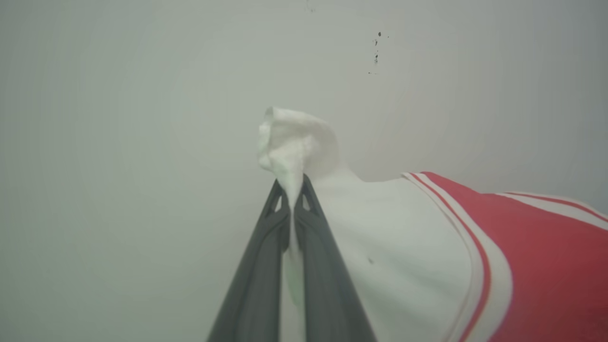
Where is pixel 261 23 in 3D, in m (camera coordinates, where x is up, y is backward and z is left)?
(0.230, -0.378, 0.069)

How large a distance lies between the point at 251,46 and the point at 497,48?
482 mm

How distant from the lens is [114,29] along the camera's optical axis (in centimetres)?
34.1

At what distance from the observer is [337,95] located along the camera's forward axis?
1.566ft

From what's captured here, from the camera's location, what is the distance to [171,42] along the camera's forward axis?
356mm

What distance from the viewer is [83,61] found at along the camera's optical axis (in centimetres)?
34.7

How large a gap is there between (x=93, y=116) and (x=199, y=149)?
167 mm

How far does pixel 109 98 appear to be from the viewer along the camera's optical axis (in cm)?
35.5

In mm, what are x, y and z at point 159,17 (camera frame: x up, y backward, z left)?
(224, -348, 221)

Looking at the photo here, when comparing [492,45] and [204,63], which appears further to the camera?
[492,45]

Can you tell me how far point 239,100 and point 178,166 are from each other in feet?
0.50

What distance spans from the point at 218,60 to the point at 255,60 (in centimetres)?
5.9

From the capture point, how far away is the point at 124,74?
35.4 centimetres

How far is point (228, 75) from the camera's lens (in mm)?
383

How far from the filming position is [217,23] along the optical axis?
36.5 cm

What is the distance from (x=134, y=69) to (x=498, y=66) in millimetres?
670

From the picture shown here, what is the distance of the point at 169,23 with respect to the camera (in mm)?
351

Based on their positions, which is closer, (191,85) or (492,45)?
(191,85)

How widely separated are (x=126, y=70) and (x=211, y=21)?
15.3 cm

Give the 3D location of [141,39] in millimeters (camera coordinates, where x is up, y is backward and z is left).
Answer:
(190, -349, 248)
